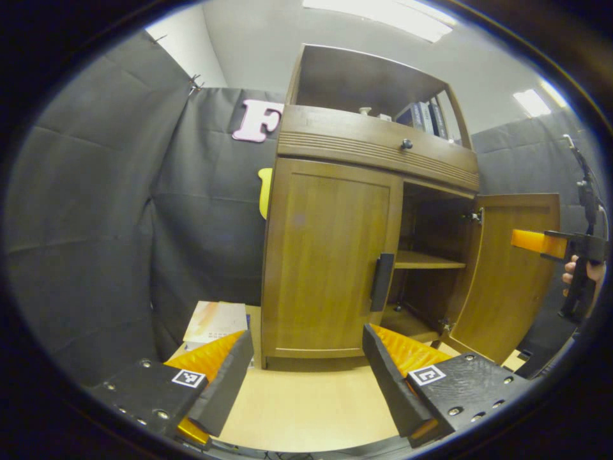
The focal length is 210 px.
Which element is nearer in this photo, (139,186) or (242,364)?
(242,364)

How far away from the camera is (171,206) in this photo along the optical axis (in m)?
0.795

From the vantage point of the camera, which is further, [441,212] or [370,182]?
[441,212]

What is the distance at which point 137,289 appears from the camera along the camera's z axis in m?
0.590

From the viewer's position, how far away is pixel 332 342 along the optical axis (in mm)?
443

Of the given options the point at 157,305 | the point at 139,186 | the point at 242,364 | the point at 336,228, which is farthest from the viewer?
the point at 157,305

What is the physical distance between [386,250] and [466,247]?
0.311 m

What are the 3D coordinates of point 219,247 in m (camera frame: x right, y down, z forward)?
(-0.403, 0.092, 0.887)

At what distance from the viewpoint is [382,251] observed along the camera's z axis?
0.434 meters

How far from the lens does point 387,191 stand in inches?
16.82

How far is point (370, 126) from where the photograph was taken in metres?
0.419

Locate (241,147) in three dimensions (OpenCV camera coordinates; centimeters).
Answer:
(-33.6, -48.2, 93.7)

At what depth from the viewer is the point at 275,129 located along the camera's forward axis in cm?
98.1

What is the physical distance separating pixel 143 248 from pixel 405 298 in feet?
3.872

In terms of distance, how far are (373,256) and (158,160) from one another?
985 mm

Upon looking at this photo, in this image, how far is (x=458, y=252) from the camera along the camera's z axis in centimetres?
51.9

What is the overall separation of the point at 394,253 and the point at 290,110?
451 mm

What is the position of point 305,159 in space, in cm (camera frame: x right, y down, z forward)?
(-0.2, -17.2, 41.4)

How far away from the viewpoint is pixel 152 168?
0.683m

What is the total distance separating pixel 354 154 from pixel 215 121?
2.978ft

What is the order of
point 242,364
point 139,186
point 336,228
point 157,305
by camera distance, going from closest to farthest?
point 242,364, point 336,228, point 139,186, point 157,305

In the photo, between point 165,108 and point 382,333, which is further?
point 165,108

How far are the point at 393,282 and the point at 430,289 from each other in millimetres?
213
